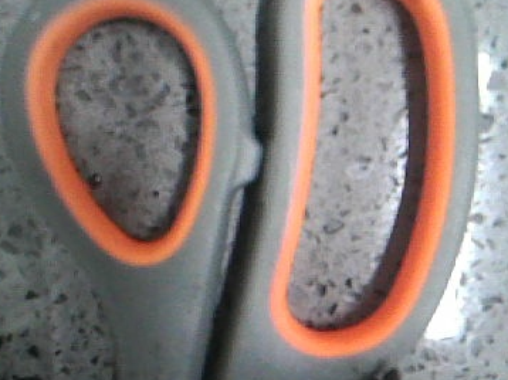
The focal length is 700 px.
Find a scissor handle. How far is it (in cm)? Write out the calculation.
Pixel: (277, 363)
Edge pixels: (243, 231), (453, 264)
Size in pixels = √((453 - 243)² + (264 - 231)²) = 213 px
Real size ≈ 3.5 cm
Distance from the camera = focal length × real size / size in pixels = 700 × 3.5 / 213 = 11.5 cm
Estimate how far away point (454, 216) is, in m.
0.12
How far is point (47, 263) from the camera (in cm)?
12.9
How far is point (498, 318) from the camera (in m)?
0.13
